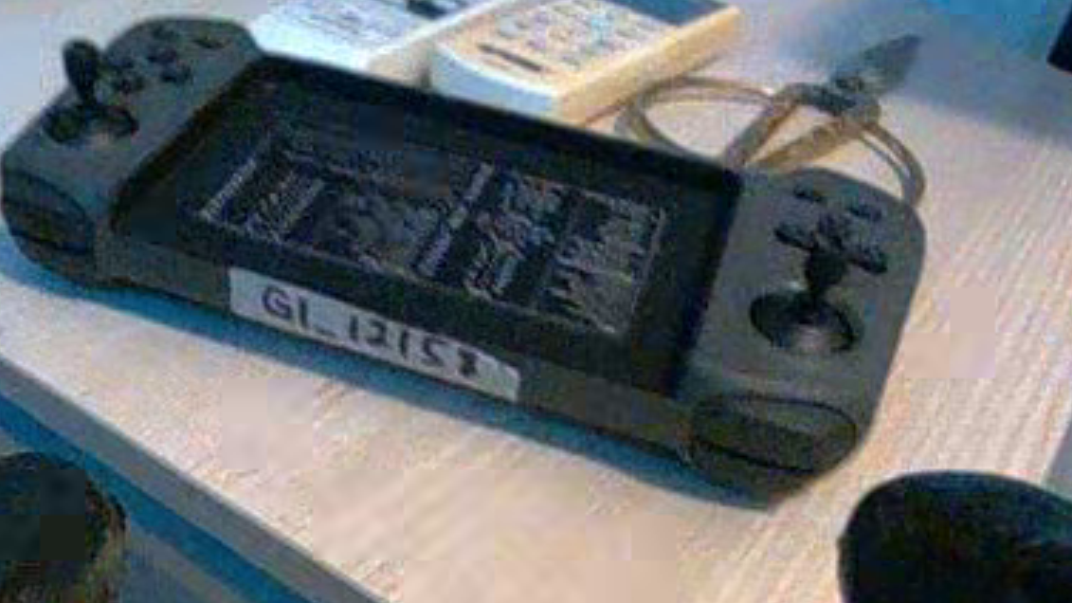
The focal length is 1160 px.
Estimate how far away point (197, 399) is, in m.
0.26
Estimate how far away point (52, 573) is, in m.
0.08
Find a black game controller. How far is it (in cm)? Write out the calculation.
Location: (692, 308)
Endpoints: (54, 100), (892, 363)
Span in the image = √((892 − 54)² + (363 − 100)²) = 878 px
Actual span ≈ 20.0 cm
Depth = focal length × actual span ÷ span in the image = 1160 × 20.0 ÷ 878 = 26.4 cm
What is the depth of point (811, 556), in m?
0.24
